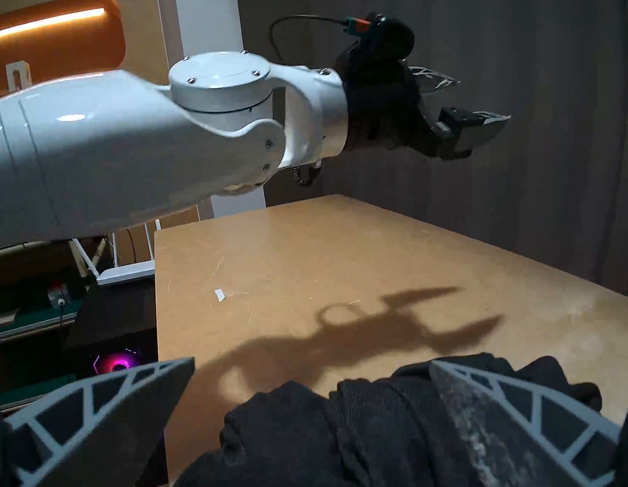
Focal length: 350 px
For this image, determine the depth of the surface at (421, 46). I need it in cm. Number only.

128.2

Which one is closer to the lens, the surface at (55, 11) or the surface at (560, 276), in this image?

surface at (560, 276)

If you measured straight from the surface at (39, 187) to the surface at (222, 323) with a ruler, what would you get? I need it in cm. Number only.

33.1

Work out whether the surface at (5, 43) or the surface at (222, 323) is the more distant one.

surface at (5, 43)

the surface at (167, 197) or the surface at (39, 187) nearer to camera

surface at (39, 187)

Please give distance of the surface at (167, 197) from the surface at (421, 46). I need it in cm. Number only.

137.0

